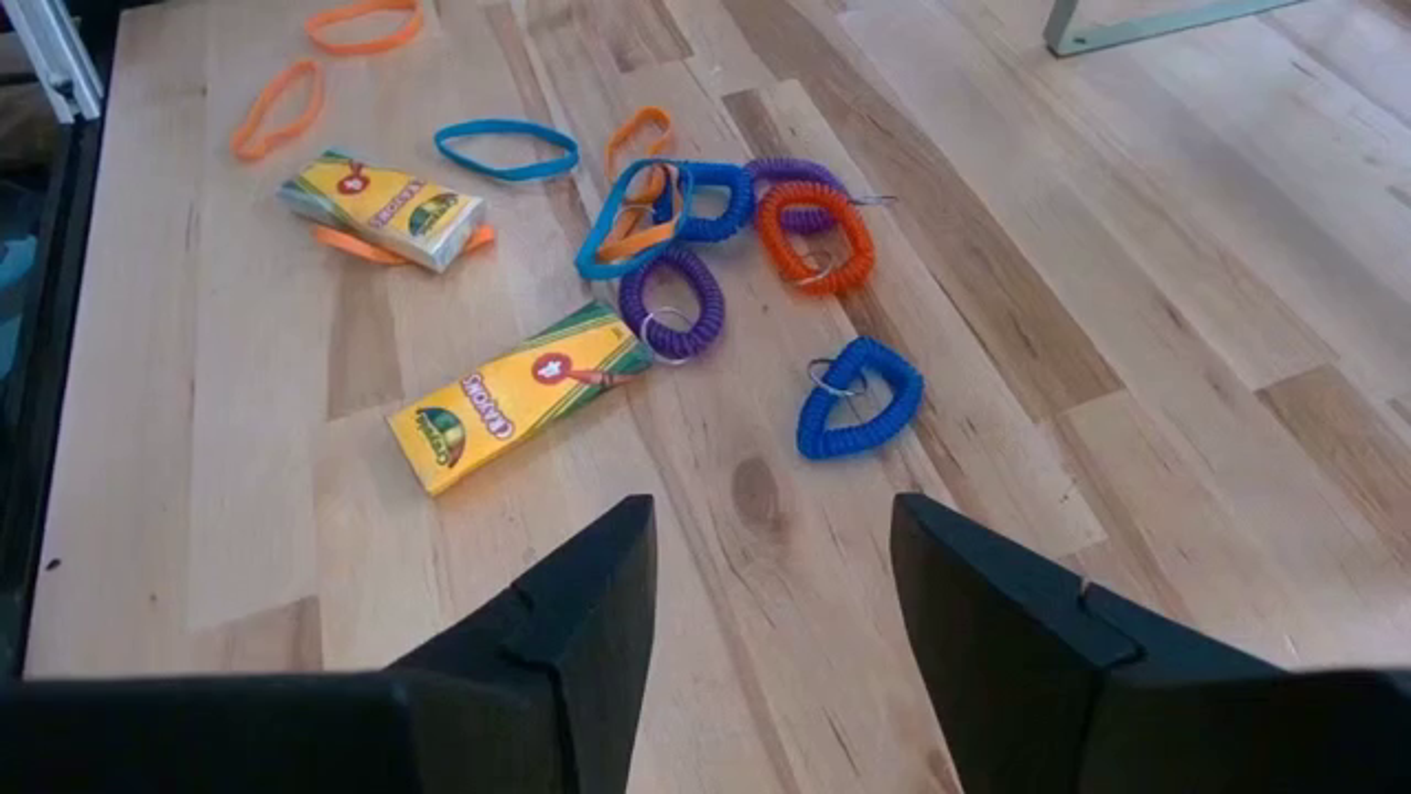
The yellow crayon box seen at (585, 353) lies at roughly 28.0 centimeters from the camera.
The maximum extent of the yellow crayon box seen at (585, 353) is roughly 9.5 centimeters.
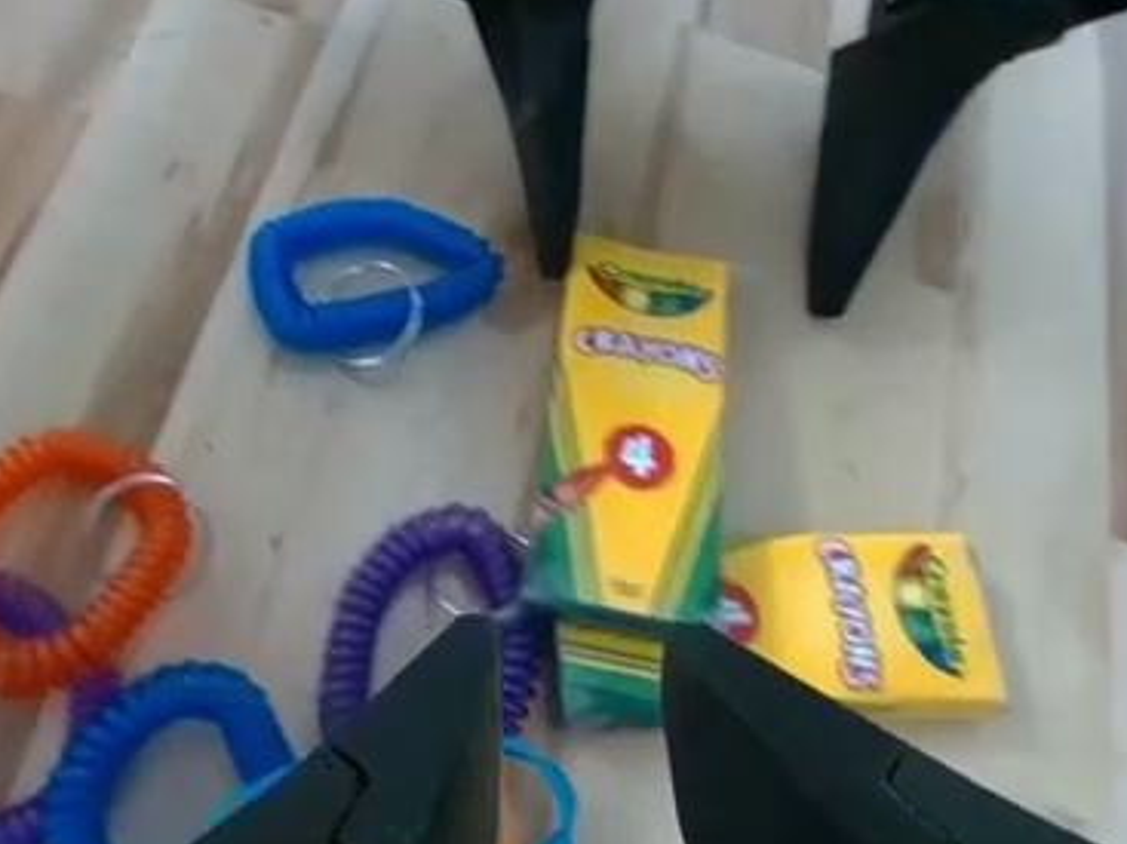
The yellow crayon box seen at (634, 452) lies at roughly 20.4 centimeters from the camera.
